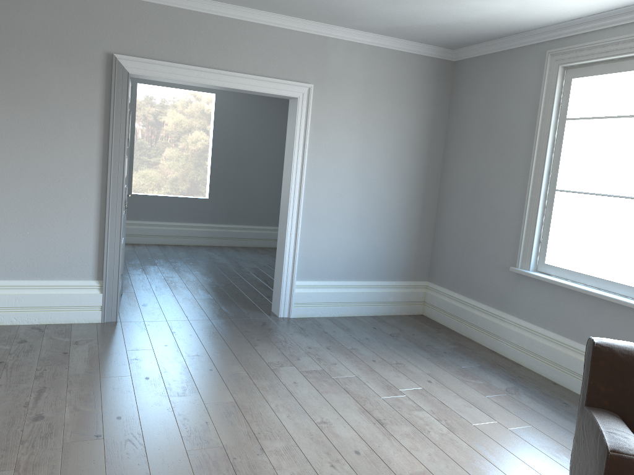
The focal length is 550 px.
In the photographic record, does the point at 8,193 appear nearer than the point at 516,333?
Yes

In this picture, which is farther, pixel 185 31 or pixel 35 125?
pixel 185 31

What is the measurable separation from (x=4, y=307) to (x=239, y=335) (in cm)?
185

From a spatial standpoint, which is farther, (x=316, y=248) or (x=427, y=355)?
(x=316, y=248)

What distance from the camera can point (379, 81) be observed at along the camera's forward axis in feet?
17.4

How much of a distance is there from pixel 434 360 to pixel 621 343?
2015 mm

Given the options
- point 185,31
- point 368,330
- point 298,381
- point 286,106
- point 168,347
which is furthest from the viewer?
point 286,106

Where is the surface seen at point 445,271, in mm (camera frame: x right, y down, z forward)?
(1311, 381, 5602)

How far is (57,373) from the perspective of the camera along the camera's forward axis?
3.52 metres

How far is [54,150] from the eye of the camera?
432cm

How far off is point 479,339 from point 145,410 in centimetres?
311

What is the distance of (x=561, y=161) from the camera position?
14.3ft

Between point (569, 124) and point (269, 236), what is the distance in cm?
574

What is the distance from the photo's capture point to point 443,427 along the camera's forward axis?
3281 millimetres

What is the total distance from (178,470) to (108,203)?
257 centimetres

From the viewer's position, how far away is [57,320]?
4.48 meters

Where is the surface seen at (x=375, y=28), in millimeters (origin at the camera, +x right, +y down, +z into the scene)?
(526, -1847, 4937)

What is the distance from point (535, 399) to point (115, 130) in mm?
3785

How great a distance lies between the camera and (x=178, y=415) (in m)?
3.12

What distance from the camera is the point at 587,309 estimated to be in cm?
402

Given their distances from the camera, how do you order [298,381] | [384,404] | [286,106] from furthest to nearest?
[286,106] → [298,381] → [384,404]

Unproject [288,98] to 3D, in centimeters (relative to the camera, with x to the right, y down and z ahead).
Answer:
(-26, -127, 514)

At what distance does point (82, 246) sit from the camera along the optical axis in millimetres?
4504
